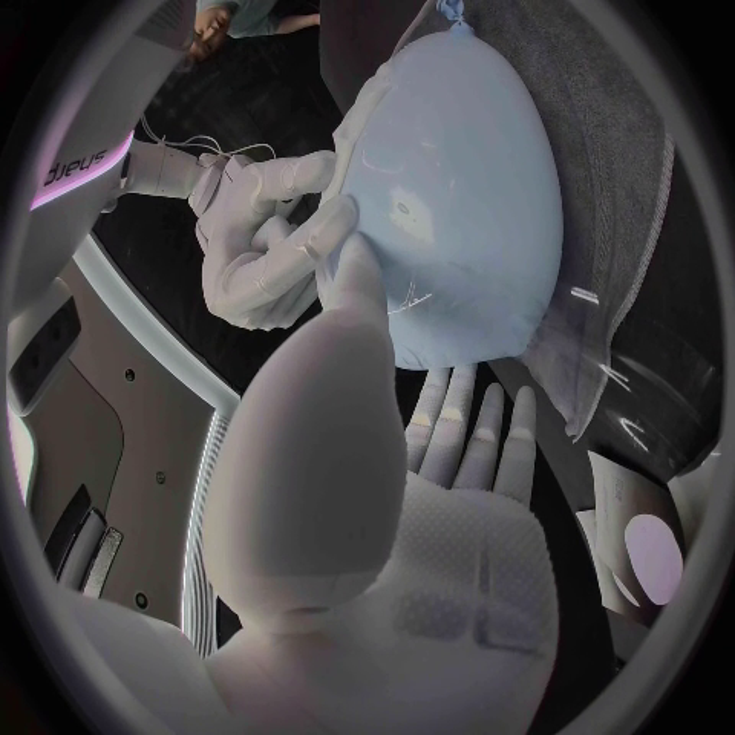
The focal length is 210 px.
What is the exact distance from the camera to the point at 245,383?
1586 mm

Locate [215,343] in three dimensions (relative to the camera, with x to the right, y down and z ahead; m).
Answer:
(-1.154, -0.146, 1.295)

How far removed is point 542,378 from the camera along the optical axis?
7.44 inches

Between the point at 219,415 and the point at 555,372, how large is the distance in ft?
6.103

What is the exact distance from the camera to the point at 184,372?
3.897 feet

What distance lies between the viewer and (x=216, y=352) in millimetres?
1351

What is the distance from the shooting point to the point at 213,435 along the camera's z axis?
1277mm

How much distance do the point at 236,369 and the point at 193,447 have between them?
594 mm

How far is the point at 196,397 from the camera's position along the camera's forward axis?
4.051 feet

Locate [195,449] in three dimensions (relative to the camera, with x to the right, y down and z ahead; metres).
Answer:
(-1.215, 0.450, 1.104)

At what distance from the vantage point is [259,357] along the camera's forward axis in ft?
4.660

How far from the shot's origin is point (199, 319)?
1.152 metres

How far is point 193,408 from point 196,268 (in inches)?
31.11

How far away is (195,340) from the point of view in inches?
49.41

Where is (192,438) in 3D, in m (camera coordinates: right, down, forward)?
(-1.238, 0.391, 1.105)
